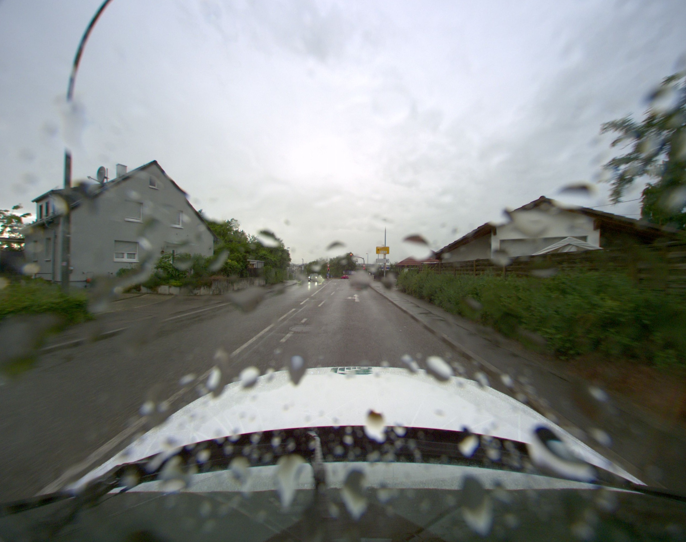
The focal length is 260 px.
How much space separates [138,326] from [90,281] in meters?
9.82

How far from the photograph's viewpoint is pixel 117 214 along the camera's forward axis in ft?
52.7

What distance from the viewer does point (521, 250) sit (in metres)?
12.6

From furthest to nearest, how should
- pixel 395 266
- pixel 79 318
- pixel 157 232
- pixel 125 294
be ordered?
pixel 395 266 > pixel 157 232 > pixel 125 294 > pixel 79 318

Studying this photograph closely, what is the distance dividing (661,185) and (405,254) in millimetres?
27423

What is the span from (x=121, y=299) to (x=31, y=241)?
1400 cm

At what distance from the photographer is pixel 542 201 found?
1160 centimetres

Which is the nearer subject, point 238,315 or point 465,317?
point 465,317

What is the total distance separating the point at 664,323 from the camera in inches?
130

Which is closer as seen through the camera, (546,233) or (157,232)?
(546,233)

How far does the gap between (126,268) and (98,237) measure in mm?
2278

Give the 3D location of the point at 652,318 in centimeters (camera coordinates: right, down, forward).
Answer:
(398, 64, 336)

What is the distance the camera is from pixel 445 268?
13.1 m

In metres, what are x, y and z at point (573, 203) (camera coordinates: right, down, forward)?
(9.58, -2.79, 10.92)

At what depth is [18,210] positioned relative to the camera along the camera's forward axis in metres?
21.9

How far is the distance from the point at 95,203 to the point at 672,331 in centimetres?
2293

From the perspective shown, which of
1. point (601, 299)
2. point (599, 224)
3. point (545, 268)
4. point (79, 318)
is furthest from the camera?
point (599, 224)

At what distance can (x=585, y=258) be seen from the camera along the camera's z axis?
537 centimetres

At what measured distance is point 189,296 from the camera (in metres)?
14.2

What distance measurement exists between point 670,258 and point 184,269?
717 inches

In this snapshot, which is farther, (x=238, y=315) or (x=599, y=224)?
(x=599, y=224)

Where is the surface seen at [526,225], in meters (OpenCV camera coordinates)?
(8.57, -2.08, 12.31)

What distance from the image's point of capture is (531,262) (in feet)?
23.1
